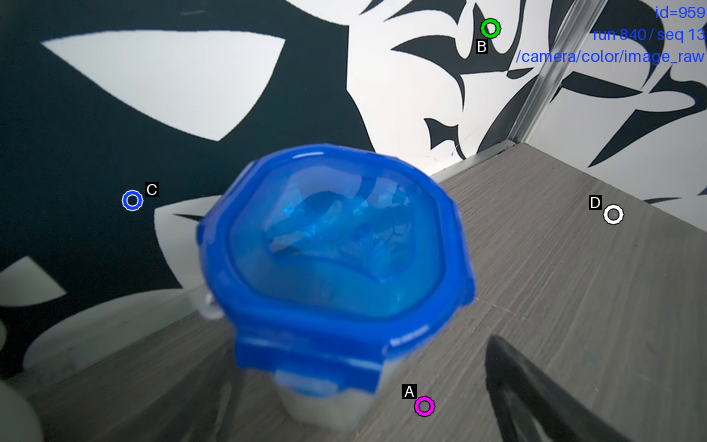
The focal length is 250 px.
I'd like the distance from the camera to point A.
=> Somewhere near 6.9 inches.
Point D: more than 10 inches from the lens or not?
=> yes
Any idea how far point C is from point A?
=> Best guess: 9.6 inches.
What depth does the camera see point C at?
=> That's 6.7 inches.
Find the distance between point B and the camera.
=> About 12.9 inches.
